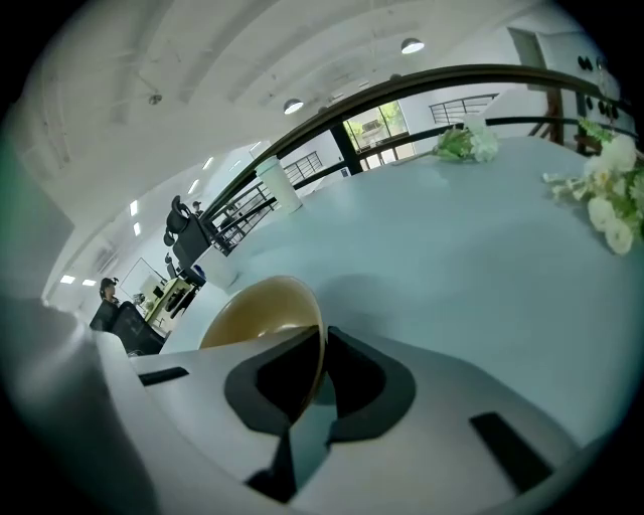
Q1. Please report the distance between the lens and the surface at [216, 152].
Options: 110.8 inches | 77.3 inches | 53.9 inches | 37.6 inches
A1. 110.8 inches

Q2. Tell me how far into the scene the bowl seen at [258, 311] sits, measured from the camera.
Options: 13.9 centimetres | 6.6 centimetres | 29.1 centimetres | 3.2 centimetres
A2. 13.9 centimetres

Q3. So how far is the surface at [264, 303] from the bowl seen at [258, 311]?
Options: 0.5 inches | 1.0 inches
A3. 0.5 inches

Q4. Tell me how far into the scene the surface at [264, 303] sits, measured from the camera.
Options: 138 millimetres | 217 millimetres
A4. 138 millimetres

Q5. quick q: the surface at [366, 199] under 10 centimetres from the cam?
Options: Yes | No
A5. No

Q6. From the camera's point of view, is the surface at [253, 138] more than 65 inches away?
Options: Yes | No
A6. Yes

